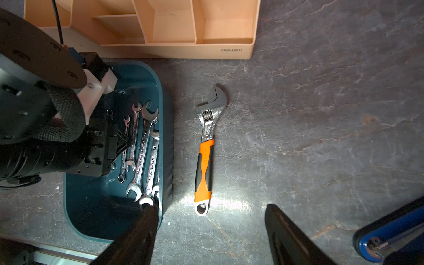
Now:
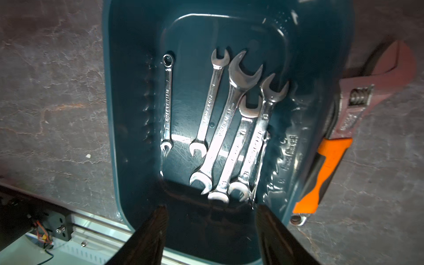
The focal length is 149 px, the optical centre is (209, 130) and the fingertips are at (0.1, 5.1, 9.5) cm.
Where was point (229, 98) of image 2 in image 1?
[144, 128]
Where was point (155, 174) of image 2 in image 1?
[103, 191]
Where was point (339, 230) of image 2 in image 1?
[236, 214]
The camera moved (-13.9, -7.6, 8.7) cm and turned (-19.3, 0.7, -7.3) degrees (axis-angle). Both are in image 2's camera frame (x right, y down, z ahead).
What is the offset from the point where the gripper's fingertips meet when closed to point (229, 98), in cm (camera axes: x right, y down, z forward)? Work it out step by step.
In image 1: (144, 128)
Lens distortion: small
Corrected for the turn = (144, 128) rotated by (19.3, -0.7, 7.3) degrees = (141, 66)
Parallax in x = 141 - 229 = -88 px
Pixels from centre = 141 - 209 = -68 px
Depth = (focal length · move right - pixels from centre · move ahead) / parallax = (149 · (-13.9) - (-68) · 8.7) / (-88) = (-2071.1 - (-591.6)) / (-88) = -1479.5 / (-88) = 16.8 cm
Right of the camera ≈ 2.3 cm
Down from the camera ≈ -3.3 cm
From the fingertips = (right, down, depth) - fingertips = (2.3, -3.3, 16.8) - (0.1, 5.1, 9.5) = (2.2, -8.4, 7.3) cm
Between the fingers? no
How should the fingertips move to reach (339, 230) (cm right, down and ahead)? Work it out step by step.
In image 1: (236, 214)
Lens distortion: small
Corrected for the turn = (236, 214) rotated by (19.3, -0.7, 7.3) degrees = (224, 159)
Parallax in x = 224 - 339 = -115 px
Pixels from centre = 224 - 209 = 15 px
Depth = (focal length · move right - pixels from centre · move ahead) / parallax = (149 · (-13.9) - 15 · 8.7) / (-115) = (-2071.1 - 130.5) / (-115) = -2201.6 / (-115) = 19.1 cm
Right of the camera ≈ 16.7 cm
Down from the camera ≈ 12.0 cm
From the fingertips = (right, down, depth) - fingertips = (16.7, 12.0, 19.1) - (0.1, 5.1, 9.5) = (16.6, 6.9, 9.6) cm
Between the fingers? no
